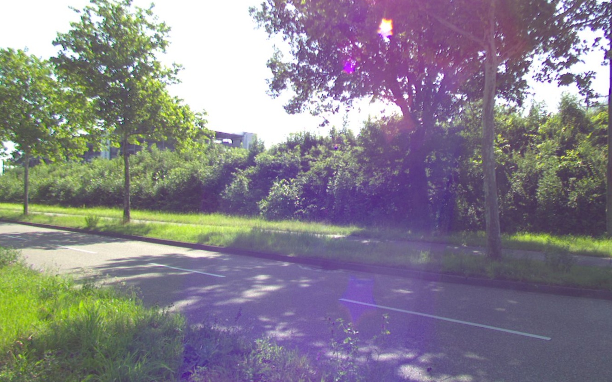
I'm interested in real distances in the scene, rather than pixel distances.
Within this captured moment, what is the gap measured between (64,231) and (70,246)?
831 centimetres

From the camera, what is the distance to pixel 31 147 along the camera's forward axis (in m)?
30.2

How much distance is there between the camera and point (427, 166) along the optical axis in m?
21.7

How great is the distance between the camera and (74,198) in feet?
164

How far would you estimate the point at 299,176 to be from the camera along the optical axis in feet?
110

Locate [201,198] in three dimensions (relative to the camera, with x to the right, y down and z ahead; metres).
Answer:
(-8.37, 0.57, 37.30)

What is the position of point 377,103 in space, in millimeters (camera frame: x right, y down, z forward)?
(3976, -4702, 25235)

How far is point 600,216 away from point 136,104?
21700 mm

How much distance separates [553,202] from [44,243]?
1983cm

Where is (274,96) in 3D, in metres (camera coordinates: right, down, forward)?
(-1.66, -4.86, 24.29)

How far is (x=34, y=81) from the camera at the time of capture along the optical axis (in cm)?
3119

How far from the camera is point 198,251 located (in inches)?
584

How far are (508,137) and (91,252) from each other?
21.1m

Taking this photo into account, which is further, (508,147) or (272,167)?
(272,167)

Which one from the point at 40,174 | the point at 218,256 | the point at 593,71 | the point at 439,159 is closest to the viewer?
the point at 593,71

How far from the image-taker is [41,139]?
2966cm

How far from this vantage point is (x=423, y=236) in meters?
19.0

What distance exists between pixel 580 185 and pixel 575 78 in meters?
10.1

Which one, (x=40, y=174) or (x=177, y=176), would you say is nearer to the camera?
(x=177, y=176)

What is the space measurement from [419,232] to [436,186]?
2.32 meters

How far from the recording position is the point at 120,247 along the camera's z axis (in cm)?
1582

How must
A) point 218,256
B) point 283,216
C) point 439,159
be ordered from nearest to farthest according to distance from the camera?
point 218,256 < point 439,159 < point 283,216

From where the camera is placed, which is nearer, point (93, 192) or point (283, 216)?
point (283, 216)
